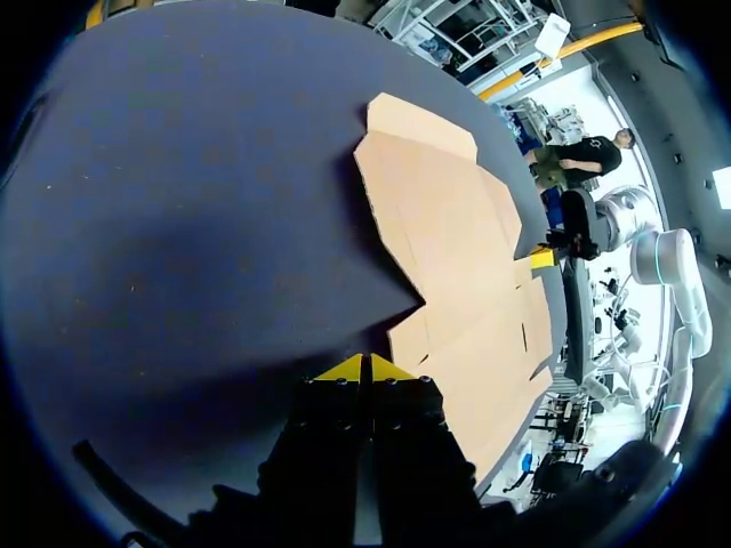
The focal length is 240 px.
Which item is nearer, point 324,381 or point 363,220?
point 324,381

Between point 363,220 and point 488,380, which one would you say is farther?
point 488,380

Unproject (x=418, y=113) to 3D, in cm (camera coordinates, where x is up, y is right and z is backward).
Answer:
(14.9, 4.9, -19.5)

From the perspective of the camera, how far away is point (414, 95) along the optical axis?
239mm

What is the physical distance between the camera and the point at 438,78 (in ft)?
1.058

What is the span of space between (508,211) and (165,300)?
0.350 metres

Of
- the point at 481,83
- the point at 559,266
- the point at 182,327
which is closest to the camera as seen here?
the point at 182,327

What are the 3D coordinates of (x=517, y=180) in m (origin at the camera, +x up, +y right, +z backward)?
(0.183, 0.317, -0.413)

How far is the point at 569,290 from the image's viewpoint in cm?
92.5

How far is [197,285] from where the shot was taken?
8.9 cm

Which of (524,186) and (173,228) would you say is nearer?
(173,228)

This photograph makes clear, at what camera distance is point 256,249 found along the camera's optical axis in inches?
4.25

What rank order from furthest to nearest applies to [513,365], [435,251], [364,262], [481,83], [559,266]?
1. [481,83]
2. [559,266]
3. [513,365]
4. [435,251]
5. [364,262]

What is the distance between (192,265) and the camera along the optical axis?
0.291 ft

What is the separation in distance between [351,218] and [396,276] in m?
0.047

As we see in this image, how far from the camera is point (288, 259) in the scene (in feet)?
0.382

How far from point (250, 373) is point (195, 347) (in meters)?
0.028

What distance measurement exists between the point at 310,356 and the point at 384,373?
0.040 metres

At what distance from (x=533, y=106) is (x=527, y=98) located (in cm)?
19.6

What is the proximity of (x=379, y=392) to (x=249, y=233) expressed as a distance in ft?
0.302

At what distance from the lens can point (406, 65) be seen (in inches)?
10.30

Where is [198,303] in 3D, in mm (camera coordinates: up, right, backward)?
(-16, -75, -87)

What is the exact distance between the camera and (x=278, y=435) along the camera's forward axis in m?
0.091
